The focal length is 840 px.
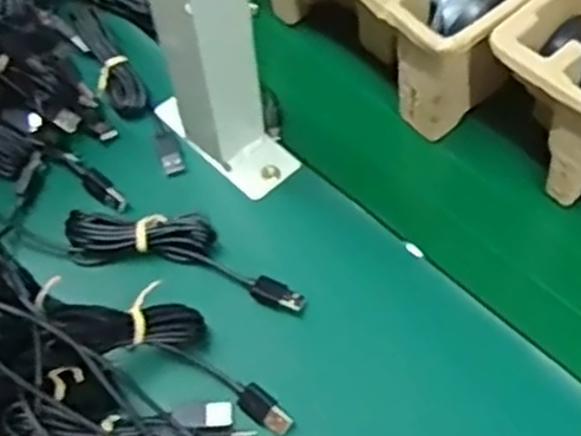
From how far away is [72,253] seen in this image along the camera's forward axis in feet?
1.666

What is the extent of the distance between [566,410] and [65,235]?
30.6 cm

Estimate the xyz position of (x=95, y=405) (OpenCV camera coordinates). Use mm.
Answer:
(-100, 96, 438)

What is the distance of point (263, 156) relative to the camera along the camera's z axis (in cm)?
54.4

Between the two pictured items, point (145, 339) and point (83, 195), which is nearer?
point (145, 339)

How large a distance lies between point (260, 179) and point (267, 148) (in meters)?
0.027

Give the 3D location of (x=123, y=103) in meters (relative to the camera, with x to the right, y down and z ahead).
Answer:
(-0.109, -0.075, 0.559)

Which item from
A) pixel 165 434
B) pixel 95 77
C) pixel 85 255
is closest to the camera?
pixel 165 434

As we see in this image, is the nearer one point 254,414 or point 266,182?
point 254,414

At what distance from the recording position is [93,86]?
21.95 inches

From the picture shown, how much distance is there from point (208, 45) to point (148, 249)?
0.126 metres

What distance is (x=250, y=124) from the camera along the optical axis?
1.746 feet

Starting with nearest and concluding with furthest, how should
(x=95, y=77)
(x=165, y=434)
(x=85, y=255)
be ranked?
(x=165, y=434) < (x=85, y=255) < (x=95, y=77)

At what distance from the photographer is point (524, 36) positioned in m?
0.452

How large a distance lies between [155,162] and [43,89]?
0.081 metres

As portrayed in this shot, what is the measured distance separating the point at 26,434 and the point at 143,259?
128 millimetres

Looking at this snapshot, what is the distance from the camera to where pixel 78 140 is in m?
0.546

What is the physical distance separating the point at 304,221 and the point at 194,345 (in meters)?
0.104

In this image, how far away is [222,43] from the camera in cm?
46.3

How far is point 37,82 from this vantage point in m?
0.528

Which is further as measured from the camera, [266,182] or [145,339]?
[266,182]

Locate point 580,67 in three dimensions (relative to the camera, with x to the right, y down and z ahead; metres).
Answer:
(0.159, -0.082, 0.448)

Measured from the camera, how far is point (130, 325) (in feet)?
1.468
